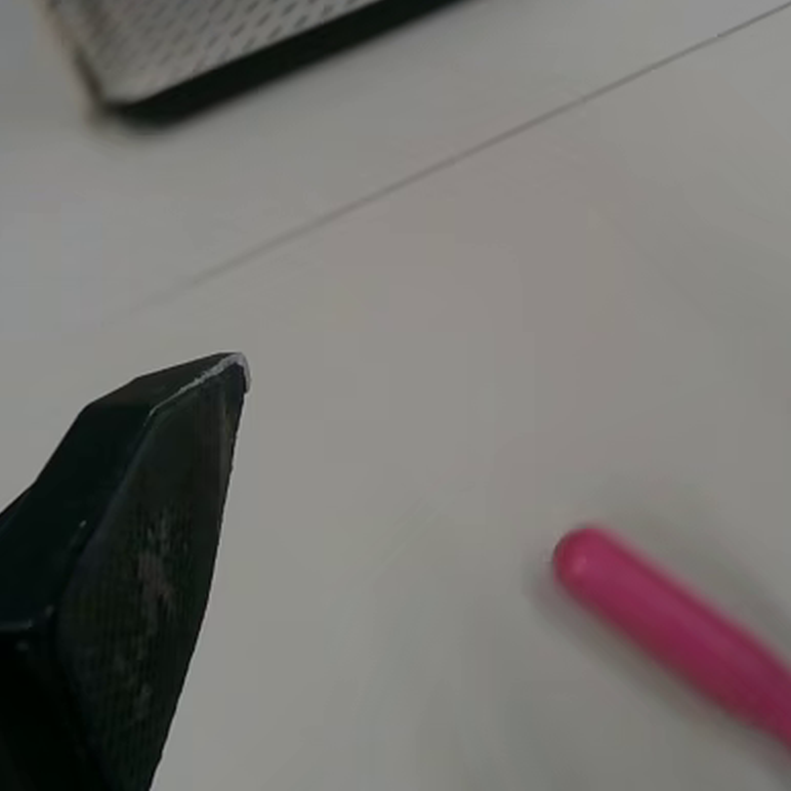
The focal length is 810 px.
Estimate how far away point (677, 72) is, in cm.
37.8
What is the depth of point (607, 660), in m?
0.22
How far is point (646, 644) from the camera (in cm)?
21.2
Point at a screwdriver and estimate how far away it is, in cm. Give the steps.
Pixel: (603, 574)
Endpoints: (712, 698), (756, 638)
Size in pixels = √((756 - 712)² + (698 - 638)²) = 74 px
True size ≈ 1.9 cm
Distance from the camera = focal length × true size / size in pixels = 810 × 1.9 / 74 = 20.8 cm
